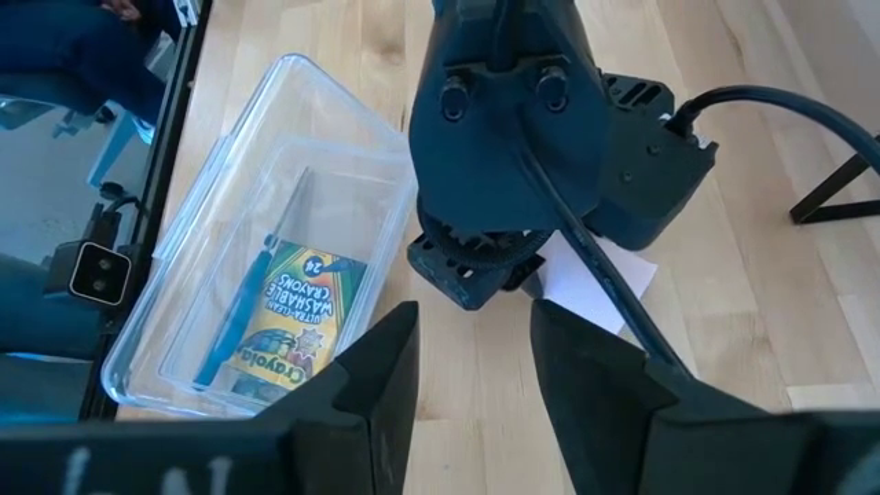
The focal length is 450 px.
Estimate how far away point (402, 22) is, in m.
0.457
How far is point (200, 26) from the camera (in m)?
0.512
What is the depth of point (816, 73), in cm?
35.3
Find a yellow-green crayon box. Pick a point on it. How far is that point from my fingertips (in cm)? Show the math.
Where the fingertips would meet: pixel (481, 324), depth ≈ 10.9 cm
Yellow-green crayon box: pixel (312, 279), depth ≈ 32.4 cm
Ahead = object depth - fingertip depth = 32.4 - 10.9 = 21.5 cm
Right of the fingertips ≈ -10.1 cm
Down from the fingertips ≈ 0.5 cm
Distance = √(ahead² + right² + down²) = √(21.5² + (-10.1)² + 0.5²) = 23.8 cm
